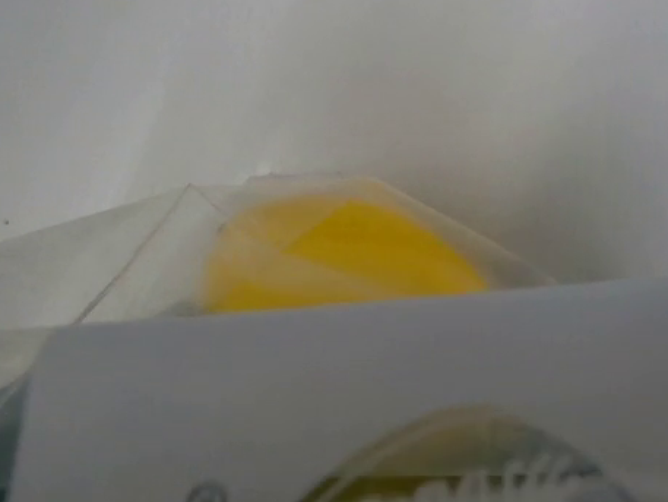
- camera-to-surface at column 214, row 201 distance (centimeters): 18.7
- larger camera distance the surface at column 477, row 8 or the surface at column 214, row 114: surface at column 214, row 114
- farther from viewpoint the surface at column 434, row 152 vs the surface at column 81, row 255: surface at column 81, row 255
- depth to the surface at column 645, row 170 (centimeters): 14.7
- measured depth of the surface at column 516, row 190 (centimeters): 15.8
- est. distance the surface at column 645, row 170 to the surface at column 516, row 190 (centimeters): 3.4
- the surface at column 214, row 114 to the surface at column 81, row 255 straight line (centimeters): 6.9
